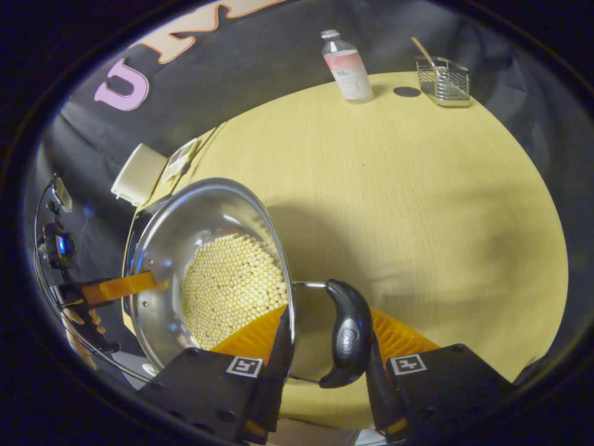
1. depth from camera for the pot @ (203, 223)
The pot @ (203, 223) sits 9.0 inches from the camera.
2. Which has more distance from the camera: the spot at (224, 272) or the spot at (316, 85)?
Looking at the spot at (316, 85) and the spot at (224, 272), the one further back is the spot at (316, 85).
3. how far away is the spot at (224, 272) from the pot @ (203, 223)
The distance separating the pot @ (203, 223) and the spot at (224, 272) is roughly 2.8 inches.
